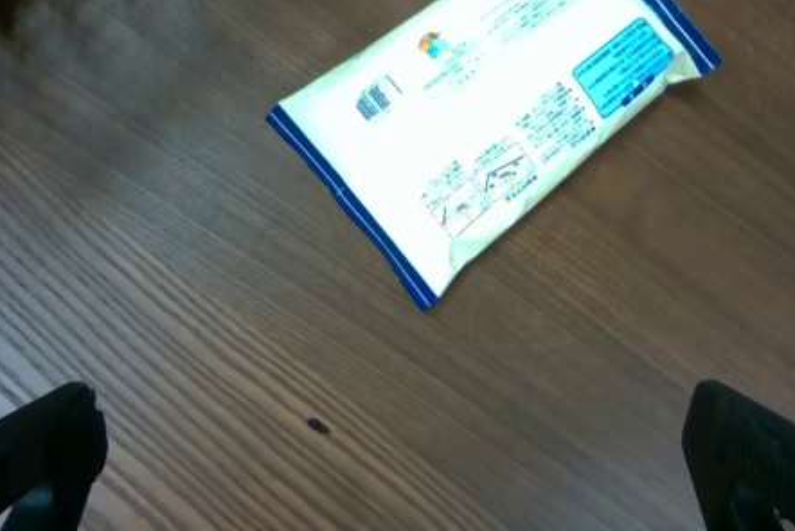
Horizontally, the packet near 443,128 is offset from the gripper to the right.
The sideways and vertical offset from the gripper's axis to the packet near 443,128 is 2.8 centimeters right and 3.0 centimeters down.
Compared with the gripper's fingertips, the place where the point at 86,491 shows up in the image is lower.
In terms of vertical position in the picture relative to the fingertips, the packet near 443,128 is further up.
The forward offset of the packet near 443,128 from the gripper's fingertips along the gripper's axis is 24.0 centimeters.
